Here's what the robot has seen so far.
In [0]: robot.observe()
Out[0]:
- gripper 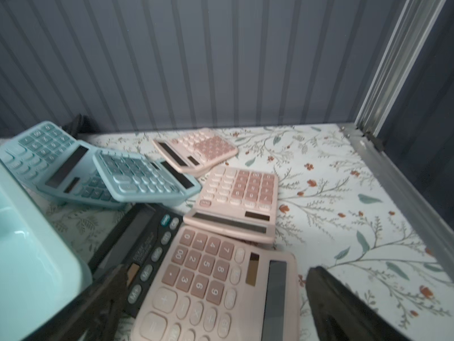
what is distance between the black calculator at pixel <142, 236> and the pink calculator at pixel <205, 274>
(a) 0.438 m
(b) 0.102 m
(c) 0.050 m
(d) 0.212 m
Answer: b
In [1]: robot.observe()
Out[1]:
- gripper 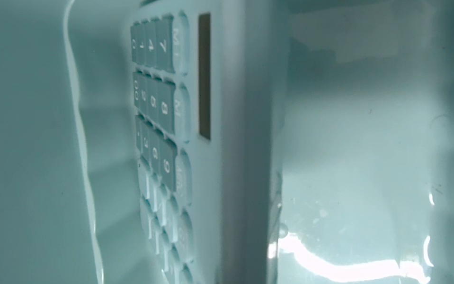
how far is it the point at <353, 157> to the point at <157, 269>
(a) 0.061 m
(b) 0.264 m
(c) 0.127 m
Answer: c
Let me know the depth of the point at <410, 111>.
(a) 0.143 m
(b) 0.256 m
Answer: a
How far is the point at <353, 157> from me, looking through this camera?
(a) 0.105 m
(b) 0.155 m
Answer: b
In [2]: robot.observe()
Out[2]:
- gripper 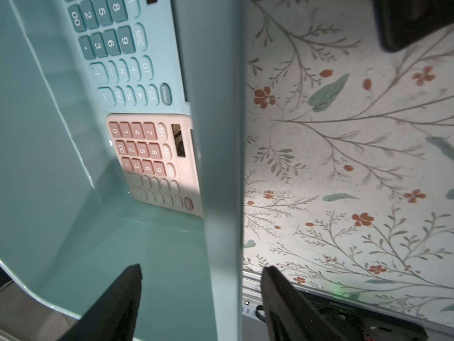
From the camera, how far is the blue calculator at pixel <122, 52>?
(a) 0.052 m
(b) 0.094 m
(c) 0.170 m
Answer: c
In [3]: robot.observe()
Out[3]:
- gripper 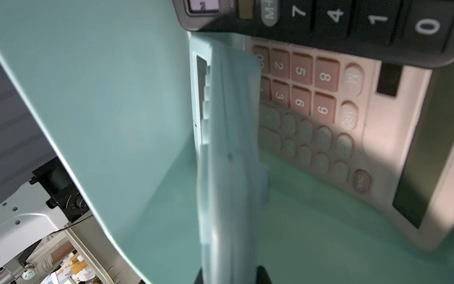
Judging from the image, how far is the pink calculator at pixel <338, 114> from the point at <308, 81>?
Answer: 0.025 m
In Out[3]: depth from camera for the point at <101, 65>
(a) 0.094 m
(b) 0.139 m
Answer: b
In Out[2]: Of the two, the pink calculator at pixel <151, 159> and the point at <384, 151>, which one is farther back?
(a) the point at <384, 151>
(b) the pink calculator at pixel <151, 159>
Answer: b
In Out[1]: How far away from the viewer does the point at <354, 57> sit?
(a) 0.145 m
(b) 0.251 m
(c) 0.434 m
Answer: a
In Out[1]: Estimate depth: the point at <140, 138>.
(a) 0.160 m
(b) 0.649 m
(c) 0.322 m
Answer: a
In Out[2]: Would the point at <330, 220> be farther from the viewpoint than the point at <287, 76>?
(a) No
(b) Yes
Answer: b
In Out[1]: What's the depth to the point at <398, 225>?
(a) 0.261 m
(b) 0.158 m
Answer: b
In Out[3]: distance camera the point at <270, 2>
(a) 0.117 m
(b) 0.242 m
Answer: a
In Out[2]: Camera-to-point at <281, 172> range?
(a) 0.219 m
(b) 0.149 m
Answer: a
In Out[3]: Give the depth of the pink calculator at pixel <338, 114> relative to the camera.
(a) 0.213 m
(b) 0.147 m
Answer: b
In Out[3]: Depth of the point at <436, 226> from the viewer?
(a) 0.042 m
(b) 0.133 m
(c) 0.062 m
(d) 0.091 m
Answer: b
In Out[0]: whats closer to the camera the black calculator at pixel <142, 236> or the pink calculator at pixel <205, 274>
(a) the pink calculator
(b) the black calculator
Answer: a
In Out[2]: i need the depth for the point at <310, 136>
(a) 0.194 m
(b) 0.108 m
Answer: a
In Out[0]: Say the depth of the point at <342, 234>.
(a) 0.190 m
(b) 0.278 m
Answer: b
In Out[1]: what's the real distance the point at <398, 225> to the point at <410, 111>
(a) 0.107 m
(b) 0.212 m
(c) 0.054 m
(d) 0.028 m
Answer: c
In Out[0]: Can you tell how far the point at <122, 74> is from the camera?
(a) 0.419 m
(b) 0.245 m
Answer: a
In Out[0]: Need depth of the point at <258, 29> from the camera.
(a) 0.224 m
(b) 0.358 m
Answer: b
